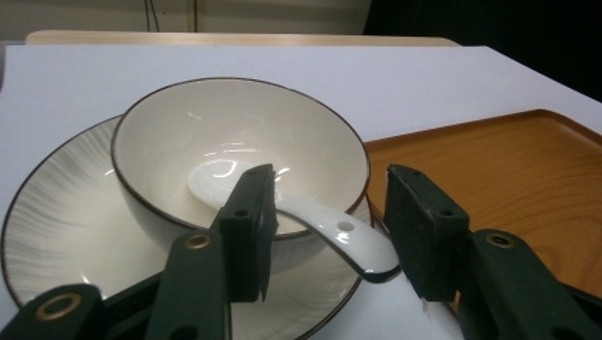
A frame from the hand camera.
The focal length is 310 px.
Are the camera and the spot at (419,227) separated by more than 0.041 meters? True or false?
true

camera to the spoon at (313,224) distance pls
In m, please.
around 0.092 meters

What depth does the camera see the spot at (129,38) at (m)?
around 0.400 meters

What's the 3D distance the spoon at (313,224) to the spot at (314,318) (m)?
around 0.062 meters

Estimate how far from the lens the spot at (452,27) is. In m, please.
around 1.339 meters

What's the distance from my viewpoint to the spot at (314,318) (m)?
around 0.131 meters

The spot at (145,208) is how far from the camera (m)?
around 0.104 meters

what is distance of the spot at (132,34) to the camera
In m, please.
around 0.411 meters

